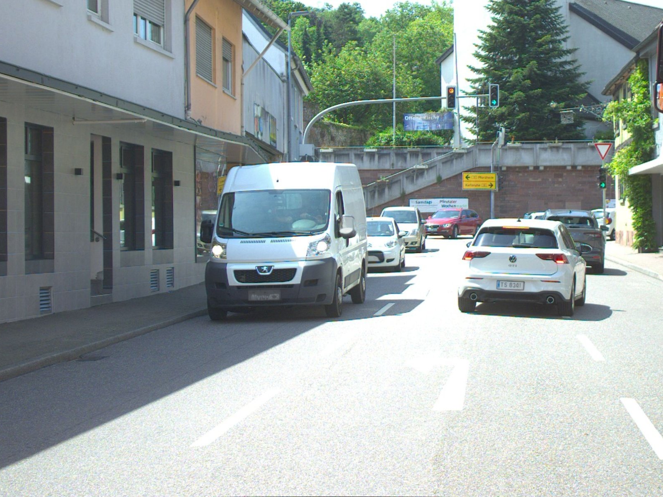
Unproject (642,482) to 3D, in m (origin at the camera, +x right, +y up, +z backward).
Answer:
(1.81, -1.35, -8.27)

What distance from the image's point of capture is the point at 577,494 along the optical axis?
802 centimetres

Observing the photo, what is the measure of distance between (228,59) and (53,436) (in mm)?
23170

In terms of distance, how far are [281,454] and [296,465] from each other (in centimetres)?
44

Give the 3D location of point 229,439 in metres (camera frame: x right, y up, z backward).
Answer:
(-0.72, -1.34, -10.00)

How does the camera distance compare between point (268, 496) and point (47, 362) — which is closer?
point (268, 496)

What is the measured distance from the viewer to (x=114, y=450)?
379 inches

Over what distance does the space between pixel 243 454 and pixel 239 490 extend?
135cm

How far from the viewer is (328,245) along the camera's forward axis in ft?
70.8

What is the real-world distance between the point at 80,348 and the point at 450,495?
9.50 m

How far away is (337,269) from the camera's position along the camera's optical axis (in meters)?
21.6

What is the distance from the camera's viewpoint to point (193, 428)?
1054 cm

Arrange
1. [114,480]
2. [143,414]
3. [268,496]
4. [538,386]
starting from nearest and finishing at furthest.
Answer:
[268,496] < [114,480] < [143,414] < [538,386]

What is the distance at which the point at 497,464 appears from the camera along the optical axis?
867 cm

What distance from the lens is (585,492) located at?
795 cm

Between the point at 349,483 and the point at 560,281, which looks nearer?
the point at 349,483

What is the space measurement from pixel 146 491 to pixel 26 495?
70cm

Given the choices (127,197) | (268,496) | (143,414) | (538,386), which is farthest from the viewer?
(127,197)

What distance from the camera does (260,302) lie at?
2152cm

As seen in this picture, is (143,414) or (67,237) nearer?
(143,414)

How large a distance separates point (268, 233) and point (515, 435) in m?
12.4

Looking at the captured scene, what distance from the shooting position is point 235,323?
69.7 ft

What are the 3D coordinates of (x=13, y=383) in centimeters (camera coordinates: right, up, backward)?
(-315, -132, -1403)
